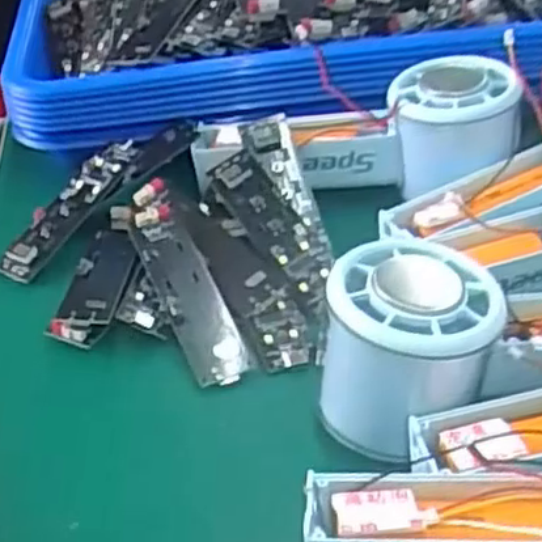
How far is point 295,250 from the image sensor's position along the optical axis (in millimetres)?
385

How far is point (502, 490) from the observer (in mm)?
259

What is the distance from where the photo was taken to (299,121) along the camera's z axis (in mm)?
439

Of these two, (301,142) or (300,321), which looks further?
(301,142)

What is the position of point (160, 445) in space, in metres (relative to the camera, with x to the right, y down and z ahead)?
(-0.057, 0.091, 0.447)

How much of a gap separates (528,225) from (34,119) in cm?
24.4

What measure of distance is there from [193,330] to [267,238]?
63 mm

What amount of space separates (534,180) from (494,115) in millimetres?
33

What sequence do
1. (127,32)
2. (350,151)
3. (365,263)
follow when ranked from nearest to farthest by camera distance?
(365,263) < (350,151) < (127,32)

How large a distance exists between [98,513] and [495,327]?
28.1 cm

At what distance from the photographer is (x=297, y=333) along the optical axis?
0.359 meters

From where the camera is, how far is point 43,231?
40.5 centimetres

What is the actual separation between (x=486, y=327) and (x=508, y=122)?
0.476 ft

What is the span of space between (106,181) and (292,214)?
3.86 inches

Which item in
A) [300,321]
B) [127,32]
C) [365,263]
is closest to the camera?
[365,263]

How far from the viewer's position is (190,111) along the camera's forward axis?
0.445 meters

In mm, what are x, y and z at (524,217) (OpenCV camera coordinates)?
(101, -21, 362)

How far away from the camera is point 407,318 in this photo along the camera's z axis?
279 millimetres

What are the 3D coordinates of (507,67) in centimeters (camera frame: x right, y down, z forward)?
(10.5, -9.1, 40.3)

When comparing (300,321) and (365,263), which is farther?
(300,321)

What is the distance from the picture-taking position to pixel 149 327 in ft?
1.163

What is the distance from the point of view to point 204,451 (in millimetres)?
440

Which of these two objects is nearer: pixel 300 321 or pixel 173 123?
pixel 300 321
